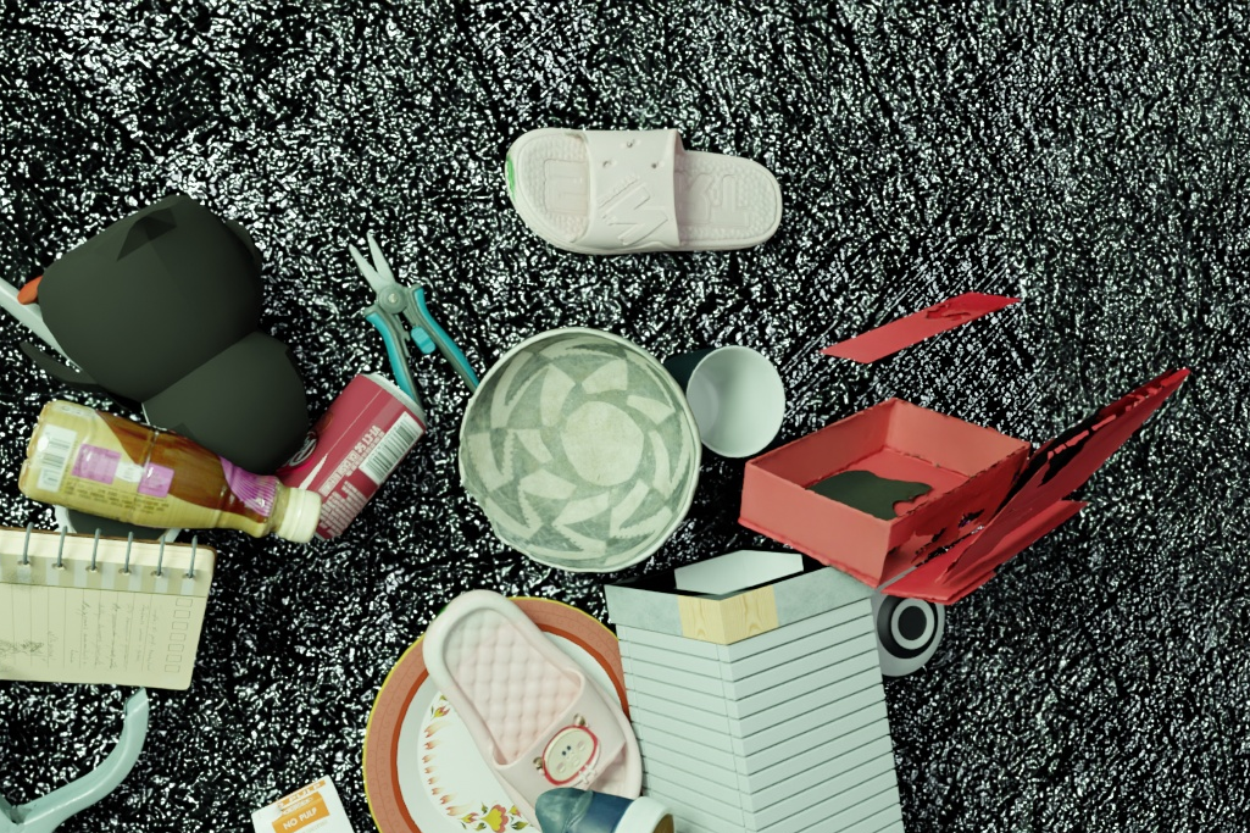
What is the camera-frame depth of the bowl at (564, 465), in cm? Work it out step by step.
Edges: (580, 328), (580, 573)
Real size across the view ≈ 18.3 cm
Size in pixels = 573 − 328 = 245 px
Focal length ≈ 1120 px
Depth = focal length × real size / size in pixels = 1120 × 18.3 / 245 = 83.7 cm
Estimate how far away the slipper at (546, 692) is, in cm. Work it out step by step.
Edges: (484, 590), (618, 796)
Real size across the view ≈ 18.1 cm
Size in pixels = √((618 − 484)² + (796 − 590)²) = 246 px
Depth = focal length × real size / size in pixels = 1120 × 18.1 / 246 = 82.4 cm
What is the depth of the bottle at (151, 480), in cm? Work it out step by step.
Edges: (29, 445), (319, 520)
Real size across the view ≈ 17.9 cm
Size in pixels = √((319 − 29)² + (520 − 445)²) = 300 px
Depth = focal length × real size / size in pixels = 1120 × 17.9 / 300 = 66.8 cm
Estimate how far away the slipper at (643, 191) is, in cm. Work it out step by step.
Edges: (508, 191), (781, 191)
Real size across the view ≈ 21.4 cm
Size in pixels = 781 − 508 = 273 px
Depth = focal length × real size / size in pixels = 1120 × 21.4 / 273 = 87.8 cm
